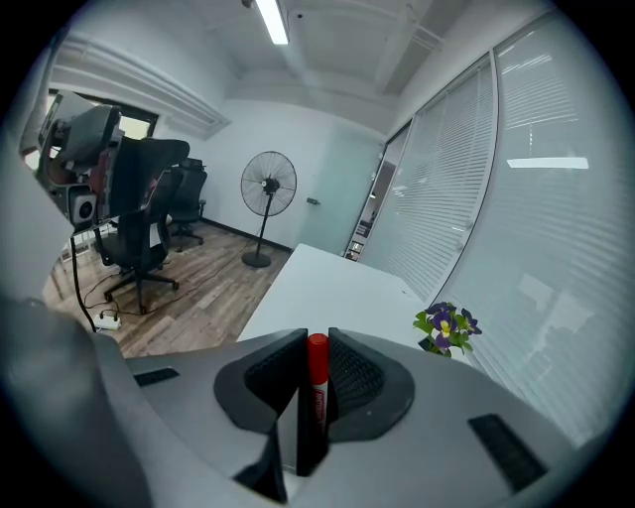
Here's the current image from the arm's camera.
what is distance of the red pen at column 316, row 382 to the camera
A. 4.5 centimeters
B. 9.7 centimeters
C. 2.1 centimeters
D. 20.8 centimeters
B. 9.7 centimeters
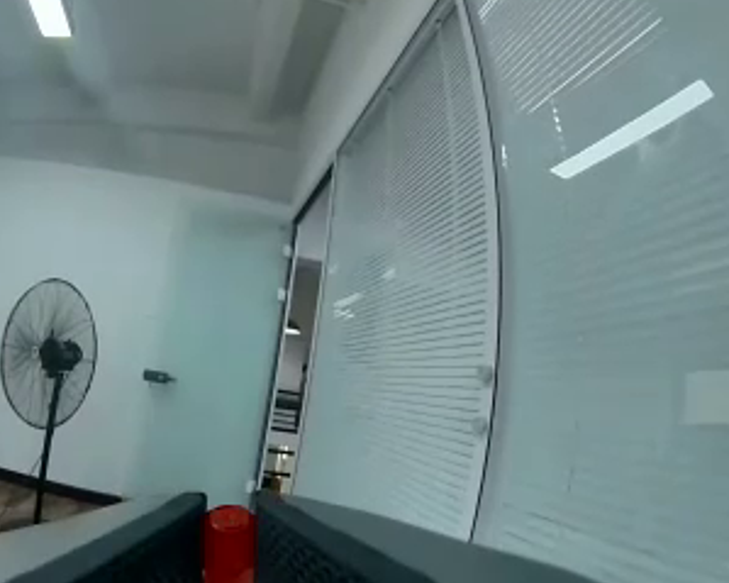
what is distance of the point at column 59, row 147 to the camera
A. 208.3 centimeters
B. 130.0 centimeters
A. 208.3 centimeters
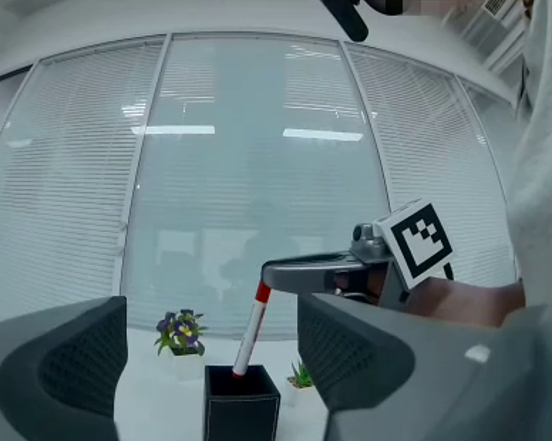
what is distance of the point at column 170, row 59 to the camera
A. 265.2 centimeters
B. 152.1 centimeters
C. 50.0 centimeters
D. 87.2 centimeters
D. 87.2 centimeters
